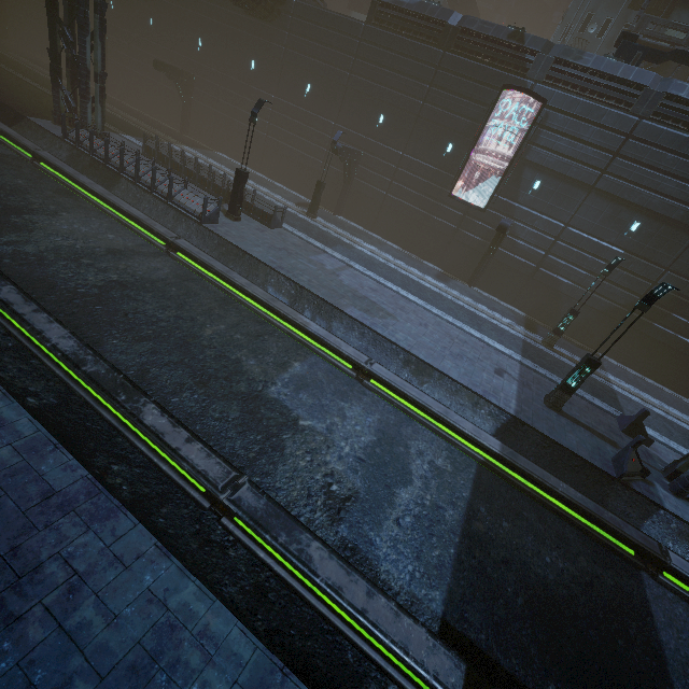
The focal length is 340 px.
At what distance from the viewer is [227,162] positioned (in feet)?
97.5

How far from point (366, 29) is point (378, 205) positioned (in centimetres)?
1104

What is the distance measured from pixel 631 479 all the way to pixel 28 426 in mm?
16347

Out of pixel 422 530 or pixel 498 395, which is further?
pixel 498 395

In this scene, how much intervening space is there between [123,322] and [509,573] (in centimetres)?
1254

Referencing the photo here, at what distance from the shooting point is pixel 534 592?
808 centimetres

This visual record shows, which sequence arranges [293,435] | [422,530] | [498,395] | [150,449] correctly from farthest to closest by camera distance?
[498,395] > [293,435] > [422,530] > [150,449]

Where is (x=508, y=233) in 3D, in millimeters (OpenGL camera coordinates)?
(10968, 7444, -23016)

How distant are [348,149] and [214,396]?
21.2 metres

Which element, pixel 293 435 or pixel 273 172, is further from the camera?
pixel 273 172

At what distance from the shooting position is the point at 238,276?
14.0 meters

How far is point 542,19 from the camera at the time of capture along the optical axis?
173 ft

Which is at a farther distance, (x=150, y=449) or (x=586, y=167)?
(x=586, y=167)

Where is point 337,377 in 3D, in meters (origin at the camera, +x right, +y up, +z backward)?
(-0.25, -1.16, -12.14)

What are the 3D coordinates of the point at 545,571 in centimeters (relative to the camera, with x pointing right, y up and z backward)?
(506, -571, -868)

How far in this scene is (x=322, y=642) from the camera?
5742mm

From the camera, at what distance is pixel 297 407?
1022 centimetres

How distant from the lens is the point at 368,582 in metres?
6.21

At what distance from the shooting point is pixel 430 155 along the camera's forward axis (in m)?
24.1

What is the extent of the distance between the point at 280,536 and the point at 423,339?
10.2 meters

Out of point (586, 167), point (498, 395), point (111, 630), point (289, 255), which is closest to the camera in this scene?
point (111, 630)

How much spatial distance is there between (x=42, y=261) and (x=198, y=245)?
582cm

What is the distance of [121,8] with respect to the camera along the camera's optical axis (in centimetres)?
3206
